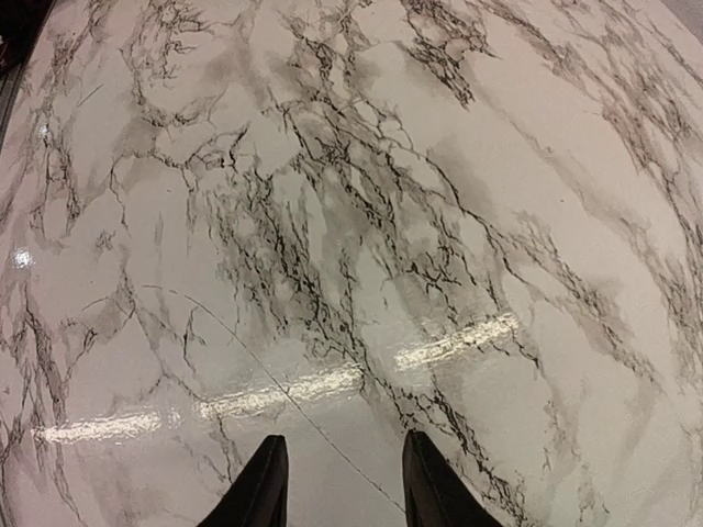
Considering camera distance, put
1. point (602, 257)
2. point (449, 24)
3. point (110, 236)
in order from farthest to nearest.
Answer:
point (449, 24) → point (110, 236) → point (602, 257)

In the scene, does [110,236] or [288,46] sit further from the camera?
[288,46]

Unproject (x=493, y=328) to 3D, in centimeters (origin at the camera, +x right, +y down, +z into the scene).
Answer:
(7.2, 3.2, 16.9)

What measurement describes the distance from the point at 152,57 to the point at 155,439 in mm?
279

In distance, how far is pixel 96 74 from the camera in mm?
258

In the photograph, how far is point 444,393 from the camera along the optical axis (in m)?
0.163

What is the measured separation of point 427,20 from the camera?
23.4cm

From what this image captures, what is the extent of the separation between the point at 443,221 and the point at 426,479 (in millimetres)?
137

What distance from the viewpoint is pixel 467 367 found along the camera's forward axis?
6.49 inches

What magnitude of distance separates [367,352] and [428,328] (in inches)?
1.21

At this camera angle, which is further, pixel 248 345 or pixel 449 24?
pixel 449 24

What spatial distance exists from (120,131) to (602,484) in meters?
0.370

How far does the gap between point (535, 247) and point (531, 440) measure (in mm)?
97

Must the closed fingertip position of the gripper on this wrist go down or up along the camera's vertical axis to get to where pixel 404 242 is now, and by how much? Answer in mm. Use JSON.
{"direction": "up", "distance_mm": 61}

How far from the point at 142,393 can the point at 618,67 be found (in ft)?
1.278

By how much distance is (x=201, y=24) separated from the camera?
0.258 metres

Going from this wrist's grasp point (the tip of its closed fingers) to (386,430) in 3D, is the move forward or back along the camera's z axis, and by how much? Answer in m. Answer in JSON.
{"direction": "forward", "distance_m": 0.066}

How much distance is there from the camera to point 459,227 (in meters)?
0.185

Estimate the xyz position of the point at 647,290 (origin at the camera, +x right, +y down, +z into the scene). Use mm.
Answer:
(171, 17, 164)

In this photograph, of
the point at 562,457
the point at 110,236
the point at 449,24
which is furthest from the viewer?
the point at 449,24

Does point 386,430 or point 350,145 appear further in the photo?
point 350,145

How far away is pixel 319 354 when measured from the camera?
0.173 metres

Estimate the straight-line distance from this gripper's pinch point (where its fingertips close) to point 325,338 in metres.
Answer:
0.084

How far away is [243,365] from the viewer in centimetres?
17.5

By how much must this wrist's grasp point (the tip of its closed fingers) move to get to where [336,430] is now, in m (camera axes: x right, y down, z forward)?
(-0.004, 0.026, 0.068)

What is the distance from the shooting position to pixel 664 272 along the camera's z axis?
166 millimetres

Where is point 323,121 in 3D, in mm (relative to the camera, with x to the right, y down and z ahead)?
(-11, -82, 212)
